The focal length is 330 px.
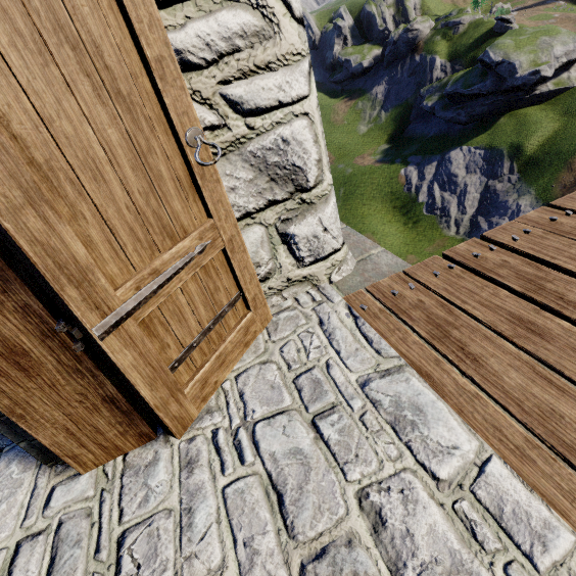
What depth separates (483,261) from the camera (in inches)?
74.9

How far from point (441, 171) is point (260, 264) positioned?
1884 inches

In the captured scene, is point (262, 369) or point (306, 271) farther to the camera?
point (306, 271)

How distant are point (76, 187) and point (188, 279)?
0.55 m

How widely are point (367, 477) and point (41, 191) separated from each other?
1.36 metres

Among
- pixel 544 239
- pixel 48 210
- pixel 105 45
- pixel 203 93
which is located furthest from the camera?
pixel 544 239

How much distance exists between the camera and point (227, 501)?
1.18m

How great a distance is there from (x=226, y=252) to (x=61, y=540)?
1.32 m

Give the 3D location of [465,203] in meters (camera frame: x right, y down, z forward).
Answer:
(21.50, -10.21, 40.19)

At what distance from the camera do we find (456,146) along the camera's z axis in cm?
4261

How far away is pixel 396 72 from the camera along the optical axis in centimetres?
5822

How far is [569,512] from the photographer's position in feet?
3.05

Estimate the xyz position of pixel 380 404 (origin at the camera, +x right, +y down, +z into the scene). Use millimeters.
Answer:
(376, 479, 1334)

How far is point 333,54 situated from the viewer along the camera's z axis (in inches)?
2582

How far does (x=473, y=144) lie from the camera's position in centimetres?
4106

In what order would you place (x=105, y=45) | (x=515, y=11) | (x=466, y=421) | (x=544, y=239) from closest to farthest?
1. (x=105, y=45)
2. (x=466, y=421)
3. (x=544, y=239)
4. (x=515, y=11)

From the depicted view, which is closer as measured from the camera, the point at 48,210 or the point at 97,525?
the point at 48,210

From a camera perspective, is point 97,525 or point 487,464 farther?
point 97,525

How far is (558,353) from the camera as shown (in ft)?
4.35

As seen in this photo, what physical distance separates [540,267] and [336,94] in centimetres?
7637

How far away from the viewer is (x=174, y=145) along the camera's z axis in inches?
51.6

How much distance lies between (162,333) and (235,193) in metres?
0.77

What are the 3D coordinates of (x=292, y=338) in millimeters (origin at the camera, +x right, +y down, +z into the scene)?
(23, 278, 1785)
